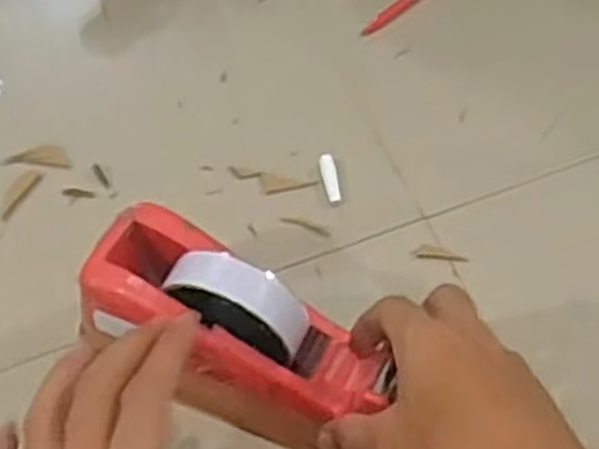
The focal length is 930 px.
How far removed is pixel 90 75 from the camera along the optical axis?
2.373ft

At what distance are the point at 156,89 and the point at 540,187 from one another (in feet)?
0.975

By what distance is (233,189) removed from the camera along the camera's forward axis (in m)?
0.657

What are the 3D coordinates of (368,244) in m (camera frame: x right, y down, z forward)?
(0.047, 0.013, 0.634)

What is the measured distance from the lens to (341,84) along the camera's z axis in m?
0.710

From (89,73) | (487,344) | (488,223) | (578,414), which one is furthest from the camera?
(89,73)

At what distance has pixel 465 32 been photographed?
751 mm

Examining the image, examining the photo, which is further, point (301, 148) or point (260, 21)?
point (260, 21)

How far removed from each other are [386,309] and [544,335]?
0.578 feet

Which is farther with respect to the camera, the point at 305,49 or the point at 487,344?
the point at 305,49

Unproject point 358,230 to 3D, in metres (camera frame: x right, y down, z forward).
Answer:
(0.041, 0.004, 0.638)

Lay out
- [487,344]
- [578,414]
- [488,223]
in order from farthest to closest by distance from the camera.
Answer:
[488,223]
[578,414]
[487,344]

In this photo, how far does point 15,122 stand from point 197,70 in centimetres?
14.1

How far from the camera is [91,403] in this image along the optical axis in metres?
0.396

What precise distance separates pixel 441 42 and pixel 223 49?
0.571ft

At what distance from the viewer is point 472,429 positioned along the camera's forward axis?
0.396 meters

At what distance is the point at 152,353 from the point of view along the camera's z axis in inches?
16.05

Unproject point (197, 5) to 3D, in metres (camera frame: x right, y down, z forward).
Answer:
(-0.083, -0.180, 0.764)

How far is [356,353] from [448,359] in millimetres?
100

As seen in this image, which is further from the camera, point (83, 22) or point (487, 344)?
point (83, 22)

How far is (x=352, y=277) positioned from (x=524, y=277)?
11.7 cm

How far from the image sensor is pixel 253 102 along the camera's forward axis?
0.703 meters

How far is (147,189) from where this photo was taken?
0.659 meters
